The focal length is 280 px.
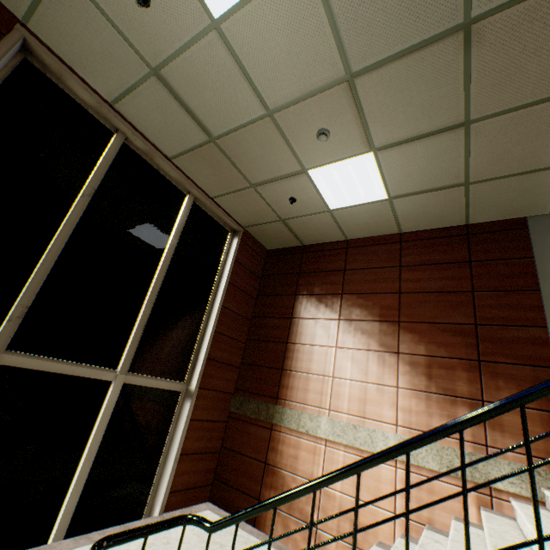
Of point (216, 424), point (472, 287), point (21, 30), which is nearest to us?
point (21, 30)

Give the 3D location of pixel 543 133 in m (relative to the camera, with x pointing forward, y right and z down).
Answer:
(2.99, 2.92, -1.54)

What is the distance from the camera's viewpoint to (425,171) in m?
3.73

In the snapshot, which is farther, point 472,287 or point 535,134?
point 472,287

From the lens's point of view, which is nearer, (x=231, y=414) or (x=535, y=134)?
(x=535, y=134)

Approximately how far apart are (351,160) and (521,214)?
2.72 m

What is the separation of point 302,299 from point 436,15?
169 inches

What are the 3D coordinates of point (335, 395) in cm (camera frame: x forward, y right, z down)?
(445, 98, 195)

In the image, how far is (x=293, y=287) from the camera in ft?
19.1

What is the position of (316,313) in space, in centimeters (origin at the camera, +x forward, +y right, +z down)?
(528, 80, 73)

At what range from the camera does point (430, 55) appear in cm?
256

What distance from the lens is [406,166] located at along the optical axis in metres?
3.72

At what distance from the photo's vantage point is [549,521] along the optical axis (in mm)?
2334

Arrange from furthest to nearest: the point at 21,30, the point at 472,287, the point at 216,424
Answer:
1. the point at 216,424
2. the point at 472,287
3. the point at 21,30

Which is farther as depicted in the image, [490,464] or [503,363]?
[503,363]

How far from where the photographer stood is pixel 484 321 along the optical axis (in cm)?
385

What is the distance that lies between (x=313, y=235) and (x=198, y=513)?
17.0ft

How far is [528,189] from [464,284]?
147 centimetres

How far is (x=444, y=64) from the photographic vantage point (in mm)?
2602

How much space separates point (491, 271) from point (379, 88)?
3065 millimetres

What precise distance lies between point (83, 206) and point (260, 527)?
207 inches

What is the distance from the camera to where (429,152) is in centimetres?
347

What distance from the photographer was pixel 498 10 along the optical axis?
2.21 metres
